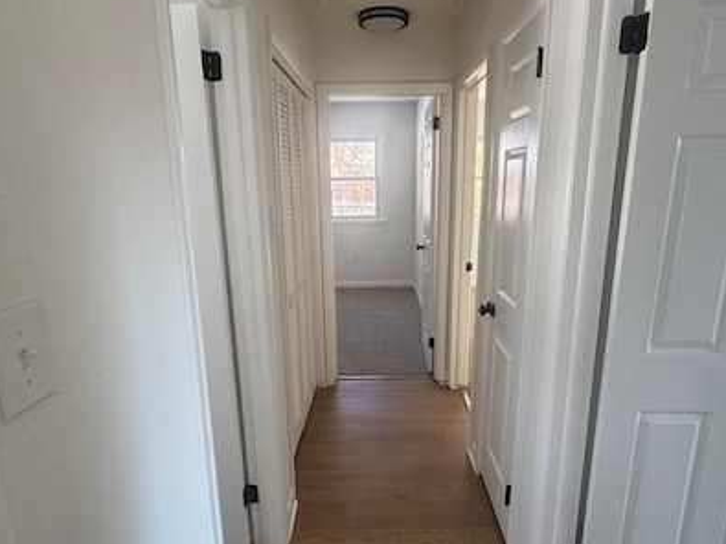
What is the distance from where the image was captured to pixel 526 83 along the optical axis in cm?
157

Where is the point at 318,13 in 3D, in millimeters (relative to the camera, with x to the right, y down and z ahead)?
(-251, -1494, 2751)

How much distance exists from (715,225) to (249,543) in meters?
1.93

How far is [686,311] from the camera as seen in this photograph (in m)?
1.21

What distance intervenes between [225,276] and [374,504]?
4.21 feet

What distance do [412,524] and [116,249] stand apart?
1.75 metres

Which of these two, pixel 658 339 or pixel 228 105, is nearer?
pixel 658 339

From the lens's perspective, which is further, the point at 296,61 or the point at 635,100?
the point at 296,61

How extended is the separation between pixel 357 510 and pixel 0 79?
2024 millimetres

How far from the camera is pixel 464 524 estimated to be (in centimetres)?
193

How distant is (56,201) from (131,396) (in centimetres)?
35

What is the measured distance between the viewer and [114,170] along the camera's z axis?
30.2 inches

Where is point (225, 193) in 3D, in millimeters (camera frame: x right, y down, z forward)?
(-456, -255, 1550)

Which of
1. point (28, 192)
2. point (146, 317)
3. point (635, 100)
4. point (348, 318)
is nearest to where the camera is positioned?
point (28, 192)

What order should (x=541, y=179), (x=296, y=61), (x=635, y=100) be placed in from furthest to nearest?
(x=296, y=61), (x=541, y=179), (x=635, y=100)

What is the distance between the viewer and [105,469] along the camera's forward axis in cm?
71

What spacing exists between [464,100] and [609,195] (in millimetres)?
1732

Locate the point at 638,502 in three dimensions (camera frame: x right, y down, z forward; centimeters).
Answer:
(85, 71, 135)

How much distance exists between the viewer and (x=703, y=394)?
1258 mm

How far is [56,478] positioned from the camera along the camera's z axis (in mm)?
609

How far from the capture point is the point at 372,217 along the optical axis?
244 inches

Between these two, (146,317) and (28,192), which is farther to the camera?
(146,317)

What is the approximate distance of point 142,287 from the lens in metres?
0.84
